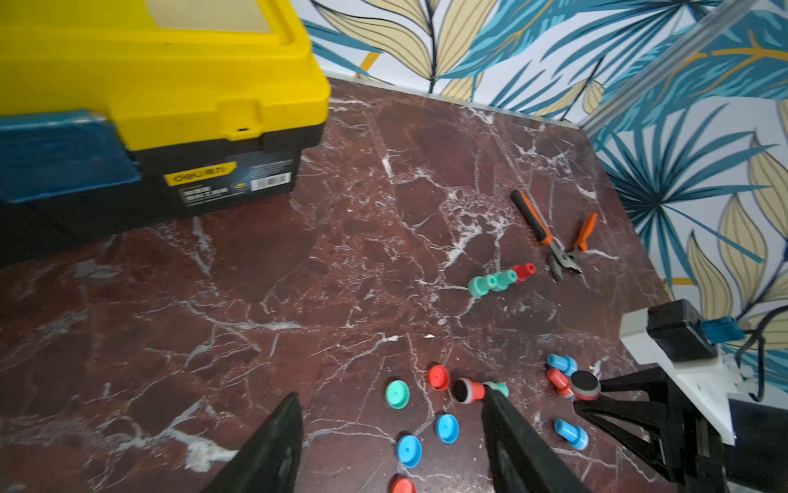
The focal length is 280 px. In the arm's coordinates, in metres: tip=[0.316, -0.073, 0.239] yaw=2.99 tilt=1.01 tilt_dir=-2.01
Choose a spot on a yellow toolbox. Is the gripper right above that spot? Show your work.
Yellow toolbox: pixel (165, 101)
Spot straight below the gripper: (301, 398)
Gap right in the image ~ -0.127 m
Gap up in the image ~ 0.155 m
Image right, in the arm's axes = (cos(yaw), sin(yaw)) = (cos(2.99), sin(2.99)) = (-0.989, 0.151)
Image up, in the arm's axes = (-sin(yaw), cos(yaw)) = (-0.151, -0.989)
Move = gap right * image right + gap up * image up = -0.127 * (-0.989, 0.151) + 0.155 * (-0.151, -0.989) = (0.102, -0.172) m
Goal = tip + move = (0.316, -0.073) + (0.102, -0.172) = (0.418, -0.245) m
Distance to move = sqrt(0.102**2 + (-0.172)**2) = 0.200 m
Lined up (within 0.02 m)? 0.200 >= 0.02, so no
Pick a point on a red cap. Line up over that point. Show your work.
Red cap: pixel (439, 374)
Spot straight below the gripper: (301, 398)
Gap right in the image ~ 0.160 m
Gap up in the image ~ 0.024 m
Image right, in the arm's axes = (cos(yaw), sin(yaw)) = (cos(2.99), sin(2.99)) = (-0.989, 0.151)
Image up, in the arm's axes = (-sin(yaw), cos(yaw)) = (-0.151, -0.989)
Move = gap right * image right + gap up * image up = 0.160 * (-0.989, 0.151) + 0.024 * (-0.151, -0.989) = (-0.162, 0.000) m
Goal = tip + move = (0.316, -0.073) + (-0.162, 0.000) = (0.154, -0.073) m
Distance to move = sqrt((-0.162)**2 + 0.000**2) = 0.162 m
Lined up before moving (within 0.02 m)? 0.162 >= 0.02, so no
